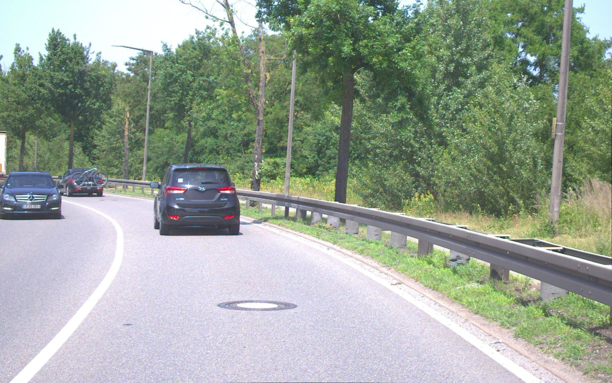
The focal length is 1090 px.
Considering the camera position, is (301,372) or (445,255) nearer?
(301,372)

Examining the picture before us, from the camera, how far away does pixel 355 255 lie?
60.1 feet

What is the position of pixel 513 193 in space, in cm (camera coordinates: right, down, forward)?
(616, 18, 3213)

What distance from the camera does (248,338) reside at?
962 cm

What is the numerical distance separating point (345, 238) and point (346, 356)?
473 inches

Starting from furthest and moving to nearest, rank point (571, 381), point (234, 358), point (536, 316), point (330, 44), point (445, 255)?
point (330, 44) > point (445, 255) > point (536, 316) > point (234, 358) > point (571, 381)

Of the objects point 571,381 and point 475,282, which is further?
point 475,282

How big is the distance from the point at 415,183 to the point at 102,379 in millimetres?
30019

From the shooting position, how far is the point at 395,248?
18.2m

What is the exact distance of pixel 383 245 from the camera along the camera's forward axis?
18.7 m

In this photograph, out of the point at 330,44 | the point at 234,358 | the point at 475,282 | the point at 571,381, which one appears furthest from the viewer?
the point at 330,44

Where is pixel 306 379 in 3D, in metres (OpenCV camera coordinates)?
(0.02, 1.36, 7.80)

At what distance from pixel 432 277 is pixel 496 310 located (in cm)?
299

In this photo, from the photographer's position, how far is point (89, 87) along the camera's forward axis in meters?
70.6

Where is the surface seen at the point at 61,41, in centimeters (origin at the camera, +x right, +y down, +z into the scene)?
(-1609, -963, 7234)

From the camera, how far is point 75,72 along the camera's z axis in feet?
231

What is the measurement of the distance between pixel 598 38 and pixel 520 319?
143ft

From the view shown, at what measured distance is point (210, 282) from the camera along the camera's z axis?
1415 centimetres

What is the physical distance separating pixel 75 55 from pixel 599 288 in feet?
214

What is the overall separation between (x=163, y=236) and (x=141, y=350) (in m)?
14.5

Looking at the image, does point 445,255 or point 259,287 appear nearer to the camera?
point 259,287

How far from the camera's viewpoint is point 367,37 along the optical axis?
2517cm

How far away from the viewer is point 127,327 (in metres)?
10.3
